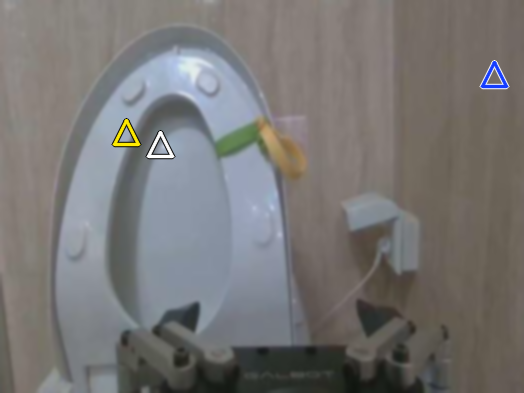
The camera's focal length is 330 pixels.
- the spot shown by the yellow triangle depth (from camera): 54.7 cm
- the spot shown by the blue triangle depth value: 49.9 cm
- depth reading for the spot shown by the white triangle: 57.1 cm
